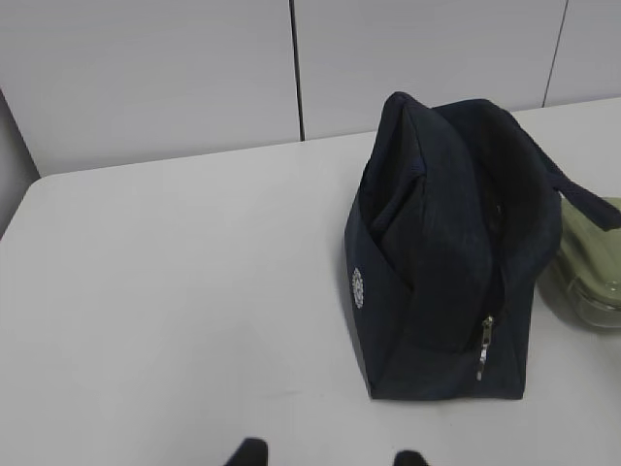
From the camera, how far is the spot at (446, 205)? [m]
0.299

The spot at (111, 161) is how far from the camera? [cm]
69.0

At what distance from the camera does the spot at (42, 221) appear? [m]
0.593

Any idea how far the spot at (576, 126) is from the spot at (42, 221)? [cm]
74.1

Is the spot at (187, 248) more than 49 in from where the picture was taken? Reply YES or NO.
NO

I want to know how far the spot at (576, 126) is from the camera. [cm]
70.4

